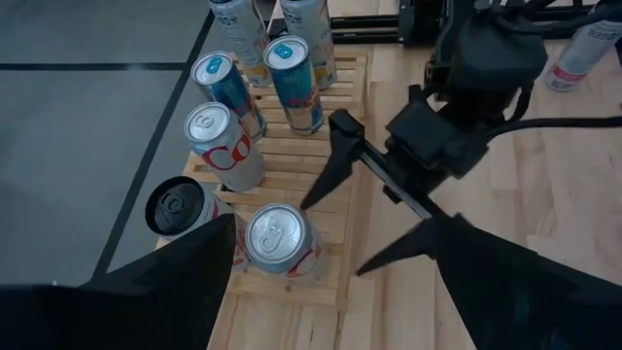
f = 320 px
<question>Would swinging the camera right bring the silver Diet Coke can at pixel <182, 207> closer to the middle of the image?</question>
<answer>no</answer>
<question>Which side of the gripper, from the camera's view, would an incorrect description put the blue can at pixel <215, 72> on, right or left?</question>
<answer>right</answer>
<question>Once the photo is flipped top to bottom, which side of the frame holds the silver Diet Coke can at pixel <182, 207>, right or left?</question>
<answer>left</answer>
